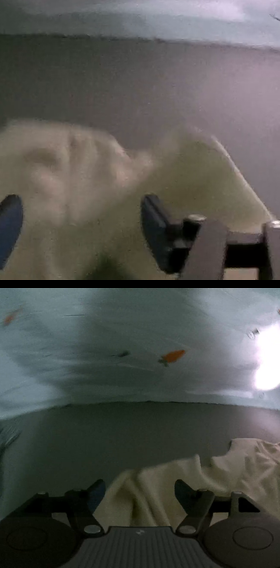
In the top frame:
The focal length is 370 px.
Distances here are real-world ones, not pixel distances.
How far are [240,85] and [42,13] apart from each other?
25.9 centimetres

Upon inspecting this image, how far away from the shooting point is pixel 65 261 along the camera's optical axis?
0.841ft

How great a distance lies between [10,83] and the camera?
41.8 cm

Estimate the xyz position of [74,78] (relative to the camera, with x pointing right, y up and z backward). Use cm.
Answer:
(-7.8, 7.4, -42.9)

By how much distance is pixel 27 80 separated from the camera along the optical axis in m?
0.422

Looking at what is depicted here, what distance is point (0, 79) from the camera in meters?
0.421

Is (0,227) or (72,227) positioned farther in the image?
(72,227)

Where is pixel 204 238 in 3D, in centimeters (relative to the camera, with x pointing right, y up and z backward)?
(1.7, -2.4, -8.8)

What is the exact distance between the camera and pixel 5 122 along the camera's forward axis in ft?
1.222

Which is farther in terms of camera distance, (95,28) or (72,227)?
(95,28)

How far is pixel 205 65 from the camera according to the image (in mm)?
456

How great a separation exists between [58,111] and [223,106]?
185 mm

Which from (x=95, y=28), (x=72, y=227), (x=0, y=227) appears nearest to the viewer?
(x=0, y=227)

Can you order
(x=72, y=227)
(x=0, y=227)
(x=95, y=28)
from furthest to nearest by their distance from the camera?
(x=95, y=28)
(x=72, y=227)
(x=0, y=227)

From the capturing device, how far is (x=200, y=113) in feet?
1.301

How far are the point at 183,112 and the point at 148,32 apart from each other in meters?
0.115

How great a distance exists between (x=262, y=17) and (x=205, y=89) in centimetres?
11.3

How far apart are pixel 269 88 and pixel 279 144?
93 millimetres

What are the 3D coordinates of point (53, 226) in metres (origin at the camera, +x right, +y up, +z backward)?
(-0.065, -0.068, -0.273)

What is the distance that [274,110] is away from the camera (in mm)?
406

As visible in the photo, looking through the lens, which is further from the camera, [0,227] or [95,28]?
[95,28]

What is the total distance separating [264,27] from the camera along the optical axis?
419 millimetres

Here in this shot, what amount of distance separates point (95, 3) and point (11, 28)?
11.9cm
